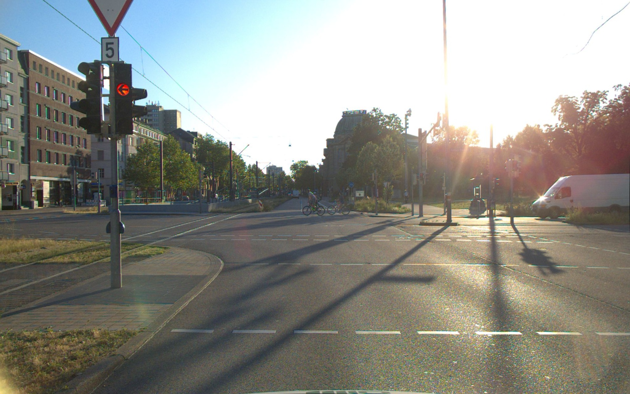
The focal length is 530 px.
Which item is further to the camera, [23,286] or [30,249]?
[30,249]

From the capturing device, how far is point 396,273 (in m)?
10.5

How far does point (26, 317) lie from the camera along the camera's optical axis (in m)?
6.66

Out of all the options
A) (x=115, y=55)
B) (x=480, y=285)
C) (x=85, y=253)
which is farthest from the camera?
(x=85, y=253)

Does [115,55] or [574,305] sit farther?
[115,55]

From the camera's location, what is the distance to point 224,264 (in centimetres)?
1172

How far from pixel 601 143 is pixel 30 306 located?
78685 millimetres

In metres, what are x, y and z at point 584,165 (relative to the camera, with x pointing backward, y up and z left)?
(-78.50, 4.02, -39.18)

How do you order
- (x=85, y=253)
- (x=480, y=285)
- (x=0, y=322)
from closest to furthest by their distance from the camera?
(x=0, y=322), (x=480, y=285), (x=85, y=253)

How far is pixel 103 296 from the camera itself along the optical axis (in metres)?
7.93

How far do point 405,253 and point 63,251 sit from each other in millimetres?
9433

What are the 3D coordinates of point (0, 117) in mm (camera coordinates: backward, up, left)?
(-66236, 9152, 39934)

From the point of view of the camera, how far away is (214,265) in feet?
37.6

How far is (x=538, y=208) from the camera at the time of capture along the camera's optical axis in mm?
35217

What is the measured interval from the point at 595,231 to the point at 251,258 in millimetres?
16180

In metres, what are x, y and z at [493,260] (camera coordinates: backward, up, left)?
(-12.60, -1.51, -4.12)

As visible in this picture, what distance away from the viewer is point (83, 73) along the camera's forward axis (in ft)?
27.0

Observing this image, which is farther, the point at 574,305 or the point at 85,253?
the point at 85,253

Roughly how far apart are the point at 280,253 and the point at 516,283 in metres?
6.25

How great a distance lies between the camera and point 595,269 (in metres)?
11.5

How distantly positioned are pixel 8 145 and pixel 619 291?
7478 cm

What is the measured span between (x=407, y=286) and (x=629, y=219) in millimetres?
22947

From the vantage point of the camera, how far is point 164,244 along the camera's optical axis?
16923mm
